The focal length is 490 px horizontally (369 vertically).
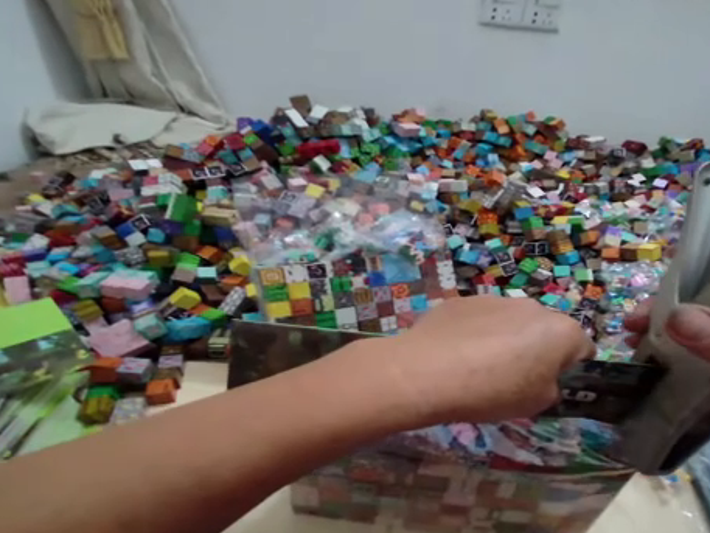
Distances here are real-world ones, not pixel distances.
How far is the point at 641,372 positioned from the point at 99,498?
22.9 cm

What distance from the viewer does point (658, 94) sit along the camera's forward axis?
109.9 centimetres

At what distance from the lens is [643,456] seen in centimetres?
21.6

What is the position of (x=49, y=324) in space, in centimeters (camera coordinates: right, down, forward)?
(-25.1, 6.7, 45.9)

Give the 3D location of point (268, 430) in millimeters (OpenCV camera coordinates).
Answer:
(-25, 65, 150)

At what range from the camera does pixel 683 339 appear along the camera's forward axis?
0.528 feet

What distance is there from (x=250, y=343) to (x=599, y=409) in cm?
19.3

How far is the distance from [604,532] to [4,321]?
1.750 feet

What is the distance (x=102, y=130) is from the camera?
3.922 feet

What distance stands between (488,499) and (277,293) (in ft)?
0.94

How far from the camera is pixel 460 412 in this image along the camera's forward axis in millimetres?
168

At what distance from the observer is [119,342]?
0.51m

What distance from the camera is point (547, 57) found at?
1.10m

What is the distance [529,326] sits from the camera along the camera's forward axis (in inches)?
7.68

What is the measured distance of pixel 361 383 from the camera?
0.16m

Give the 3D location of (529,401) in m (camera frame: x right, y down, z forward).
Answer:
(0.069, 0.071, 0.183)
